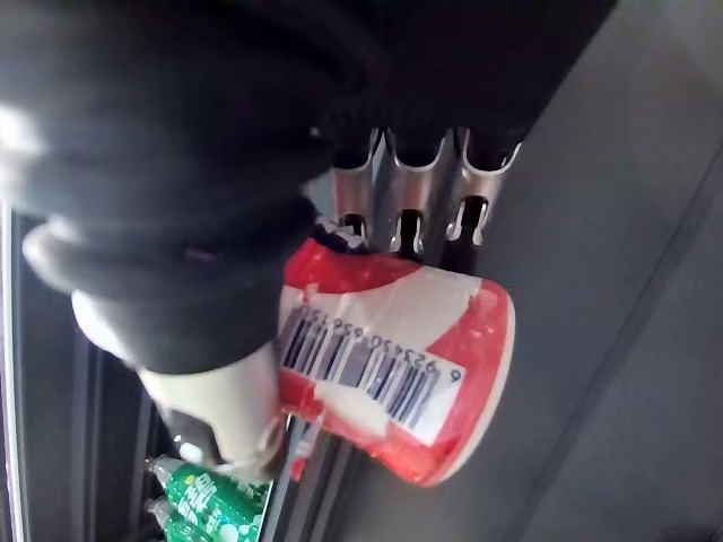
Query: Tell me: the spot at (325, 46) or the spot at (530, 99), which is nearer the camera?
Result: The spot at (325, 46) is nearer.
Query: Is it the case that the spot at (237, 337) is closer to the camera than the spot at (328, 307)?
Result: yes
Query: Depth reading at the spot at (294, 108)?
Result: I'd estimate 2.1 in.
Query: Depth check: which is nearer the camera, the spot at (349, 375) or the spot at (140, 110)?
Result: The closer one is the spot at (140, 110).
